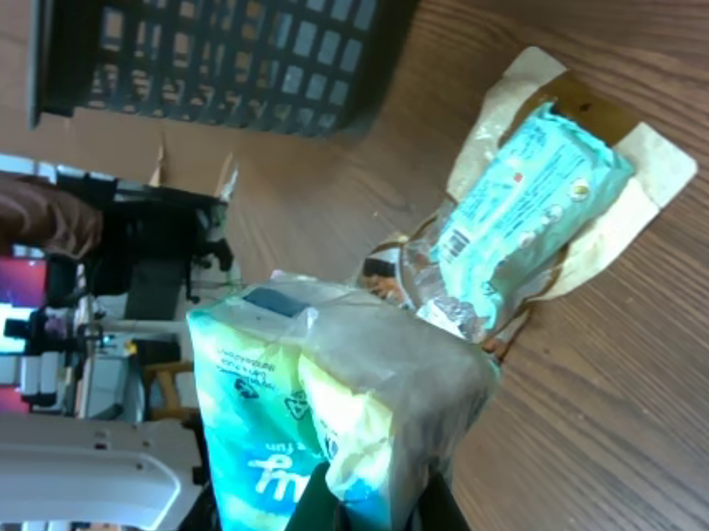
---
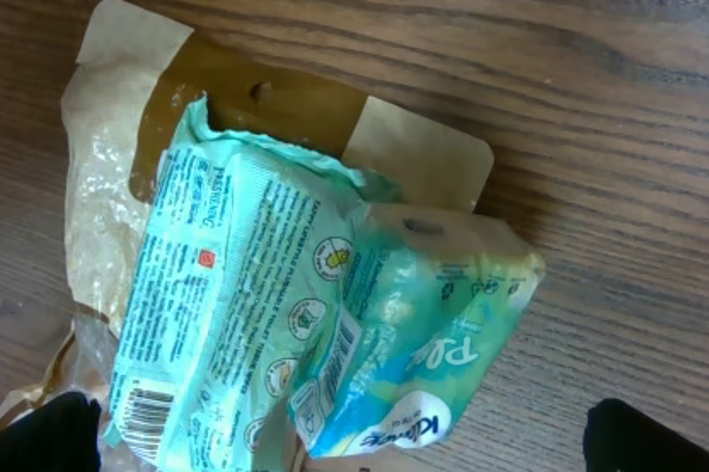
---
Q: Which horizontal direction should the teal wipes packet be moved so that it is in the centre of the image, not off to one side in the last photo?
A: right
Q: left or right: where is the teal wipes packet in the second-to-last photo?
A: right
